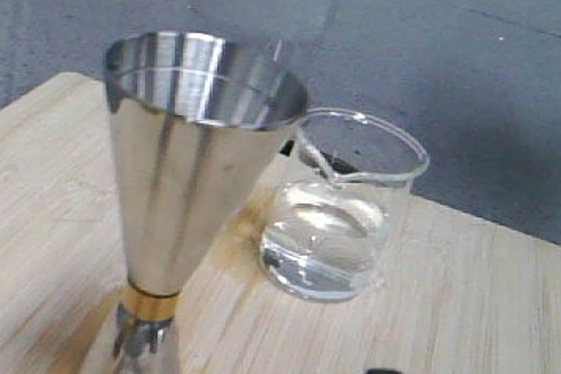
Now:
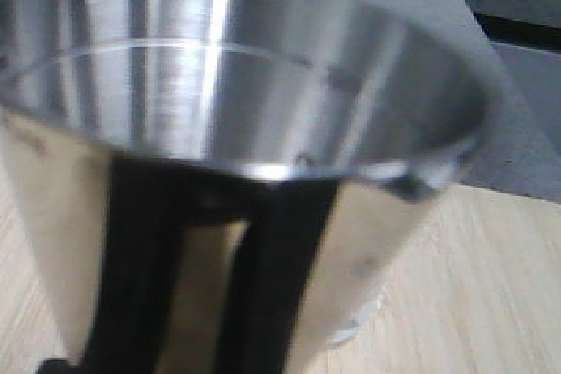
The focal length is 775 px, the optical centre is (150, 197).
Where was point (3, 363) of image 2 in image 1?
[107, 265]
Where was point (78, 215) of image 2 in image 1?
[132, 129]
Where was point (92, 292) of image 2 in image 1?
[135, 162]
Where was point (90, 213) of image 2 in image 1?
[136, 129]
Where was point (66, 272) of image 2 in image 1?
[128, 154]
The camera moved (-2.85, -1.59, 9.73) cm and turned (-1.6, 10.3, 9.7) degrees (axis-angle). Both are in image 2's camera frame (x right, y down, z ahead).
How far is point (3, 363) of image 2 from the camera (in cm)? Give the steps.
Same point in image 1: (107, 265)
Lens distortion: small
With the camera's turn undone = (107, 265) rotated by (1.6, -10.3, -9.7) degrees = (-24, 263)
Parallax in y = 263 - 363 = -100 px
Pixels from centre = 263 - 197 = 66 px
Depth = (focal length * move down - pixels from centre * move ahead) / parallax = (775 * (-1.59) - 66 * 9.73) / (-100) = (-1232.25 - 642.18) / (-100) = -1874.43 / (-100) = 18.7 cm
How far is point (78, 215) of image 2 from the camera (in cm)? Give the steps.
Same point in image 1: (132, 129)
Lens distortion: small
With the camera's turn undone = (132, 129) rotated by (1.6, -10.3, -9.7) degrees = (-23, 122)
Parallax in x = -23 - 78 = -101 px
Pixels from centre = -23 - 150 = -173 px
Depth = (focal length * move right - pixels from centre * move ahead) / parallax = (775 * (-2.85) - (-173) * 9.73) / (-101) = (-2208.75 - (-1683.29)) / (-101) = -525.46 / (-101) = 5.2 cm
